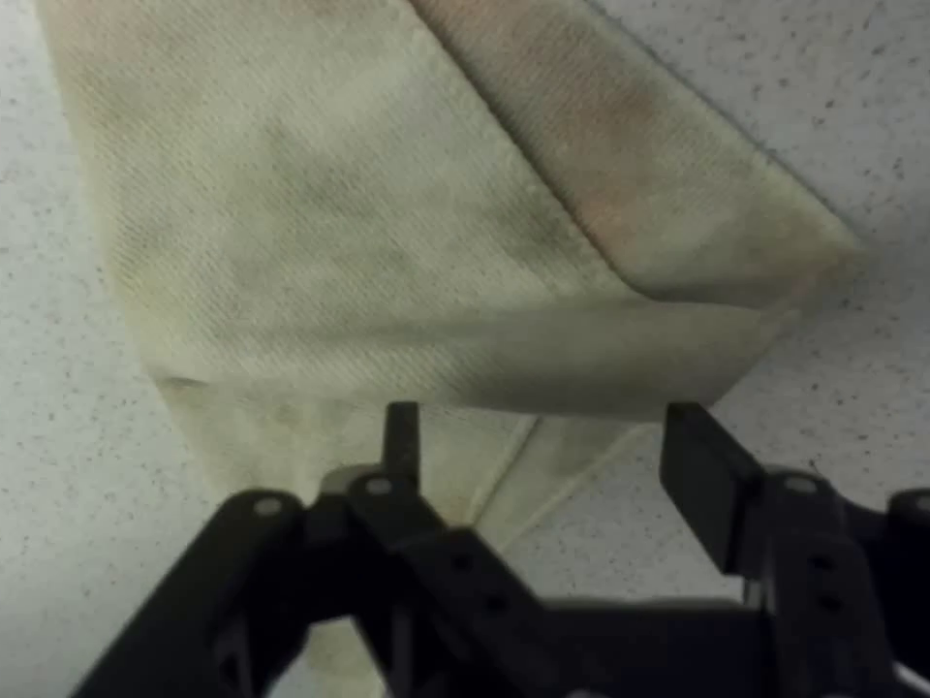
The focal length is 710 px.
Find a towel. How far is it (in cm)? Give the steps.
Location: (431, 209)
Endpoints: (110, 274), (825, 274)
Span in the image = 825 - 110 = 715 px
True span ≈ 20.3 cm
Depth = focal length * true span / span in the image = 710 * 20.3 / 715 = 20.2 cm
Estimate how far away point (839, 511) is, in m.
0.116
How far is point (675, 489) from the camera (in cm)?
16.1
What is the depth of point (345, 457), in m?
0.246
